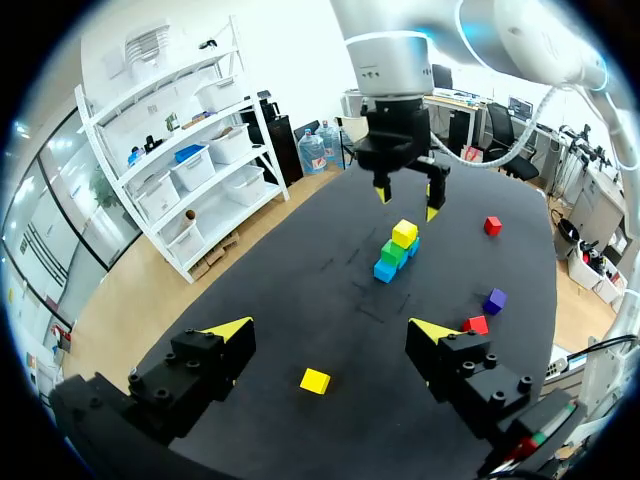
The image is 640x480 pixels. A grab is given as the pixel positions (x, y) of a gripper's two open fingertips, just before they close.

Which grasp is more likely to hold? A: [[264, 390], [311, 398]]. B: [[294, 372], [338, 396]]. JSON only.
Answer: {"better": "B", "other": "misses"}

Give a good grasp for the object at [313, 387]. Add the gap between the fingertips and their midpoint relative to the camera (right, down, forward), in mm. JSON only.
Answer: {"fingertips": [[300, 376], [334, 387]], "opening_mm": 52, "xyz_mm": [-18, 198, 255]}

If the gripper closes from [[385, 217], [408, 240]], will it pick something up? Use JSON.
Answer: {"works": false, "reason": "finger_hits_object"}

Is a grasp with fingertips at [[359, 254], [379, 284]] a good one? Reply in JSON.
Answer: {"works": false, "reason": "misses"}

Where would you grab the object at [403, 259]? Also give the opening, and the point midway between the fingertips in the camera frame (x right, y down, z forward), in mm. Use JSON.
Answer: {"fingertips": [[382, 236], [412, 259]], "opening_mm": 68, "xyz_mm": [111, 5, 335]}

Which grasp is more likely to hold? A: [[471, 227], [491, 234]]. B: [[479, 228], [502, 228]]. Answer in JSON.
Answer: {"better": "B", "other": "finger_hits_object"}

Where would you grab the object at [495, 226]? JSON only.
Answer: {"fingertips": [[481, 225], [500, 232]]}

